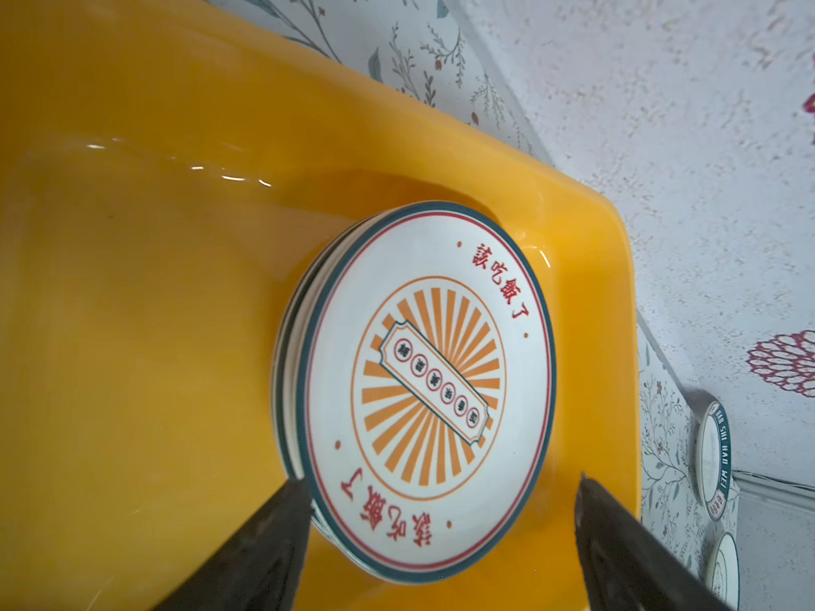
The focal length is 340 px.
What advance is still needed to bring the fingertips level with the yellow plastic bin @ (186, 149)? Give it in centimeters. Return JSON. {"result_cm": 9.3}
Give me the in-plane correction for aiming the gripper at the yellow plastic bin @ (186, 149). Give it in centimeters. Return JSON. Count left and up as positive. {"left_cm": 10.3, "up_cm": 7.8}
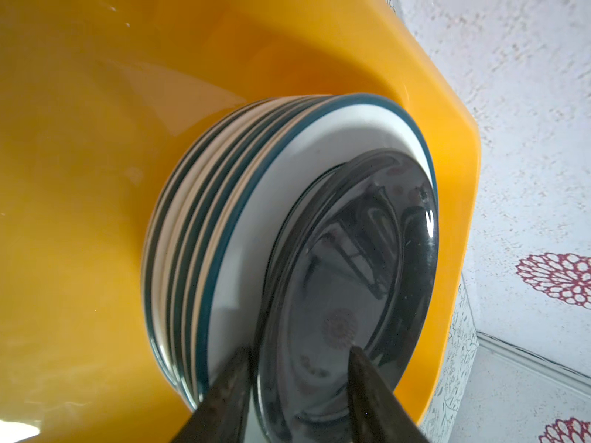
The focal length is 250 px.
What advance is still needed to bring the fingertips level with the yellow plastic bin @ (99, 85)? Give it in centimeters. Return JSON. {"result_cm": 4.9}
Give me the in-plane correction for aiming the gripper at the yellow plastic bin @ (99, 85). Give it in centimeters. Return JSON. Positive means left and up. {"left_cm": 7.7, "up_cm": 8.8}
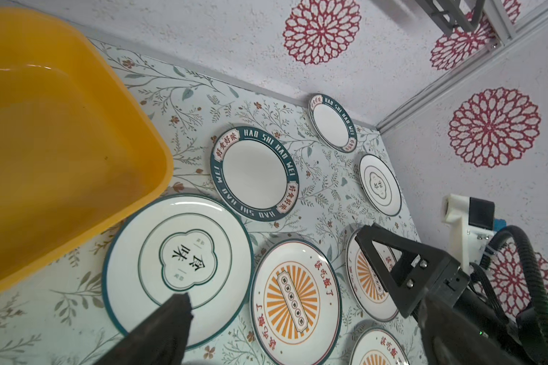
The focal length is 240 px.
What advance is still needed to bring the fingertips level with the teal-rimmed plate @ (180, 247)? Give it in centimeters. Return JSON. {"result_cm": 19.1}
